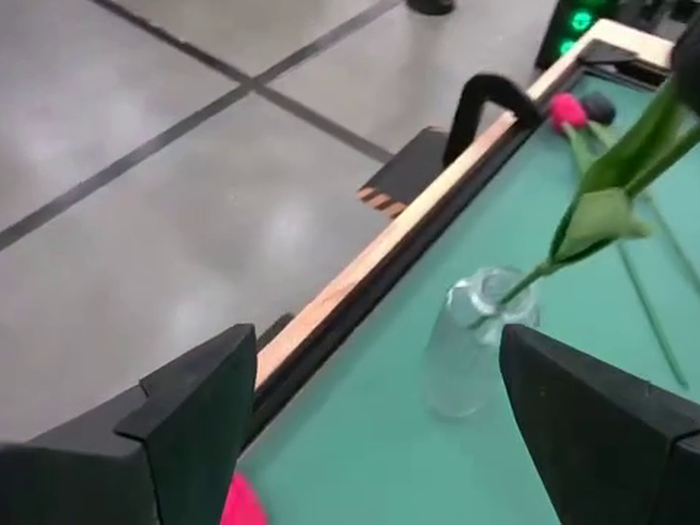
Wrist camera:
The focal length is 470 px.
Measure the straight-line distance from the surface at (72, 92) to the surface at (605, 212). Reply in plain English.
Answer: Close to 2.43 metres.
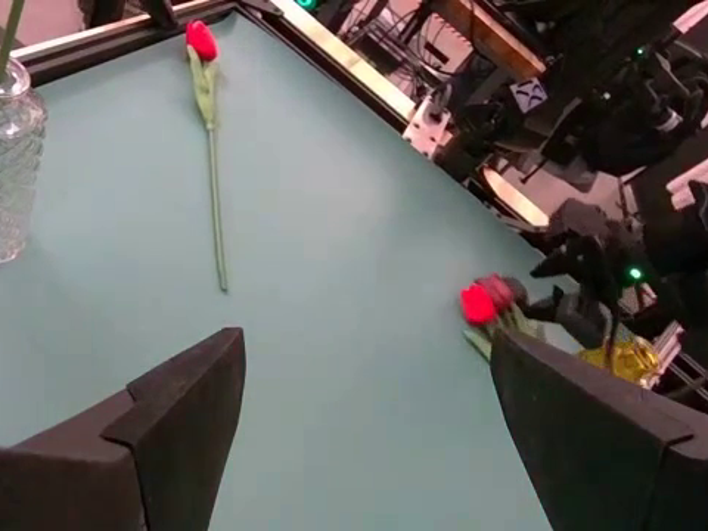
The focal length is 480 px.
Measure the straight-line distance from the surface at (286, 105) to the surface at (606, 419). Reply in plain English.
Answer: Close to 0.56 metres.
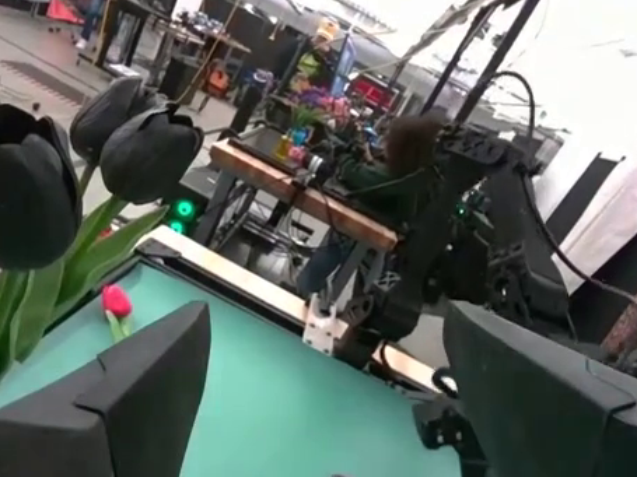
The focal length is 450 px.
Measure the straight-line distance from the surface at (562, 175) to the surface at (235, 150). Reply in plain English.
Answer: Close to 4.01 metres.
